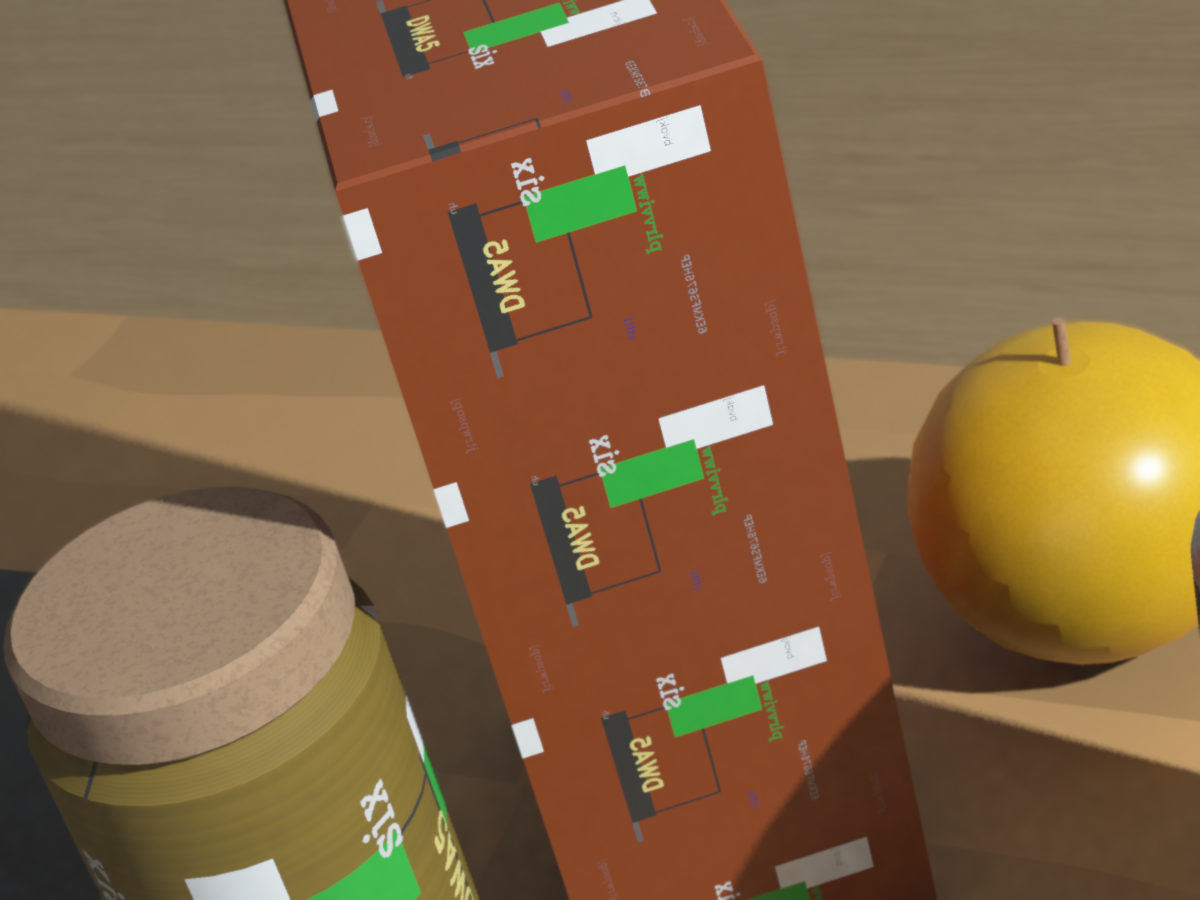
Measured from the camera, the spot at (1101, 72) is 255cm away.
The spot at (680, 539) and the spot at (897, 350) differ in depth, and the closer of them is the spot at (680, 539).
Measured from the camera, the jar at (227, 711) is 40cm away.
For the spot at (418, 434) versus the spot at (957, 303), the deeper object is the spot at (957, 303).
